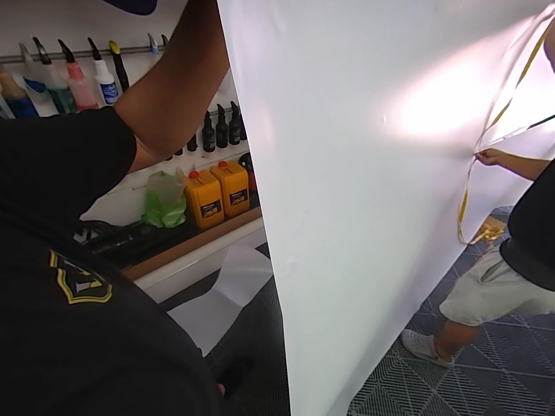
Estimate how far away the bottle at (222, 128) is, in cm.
183.5
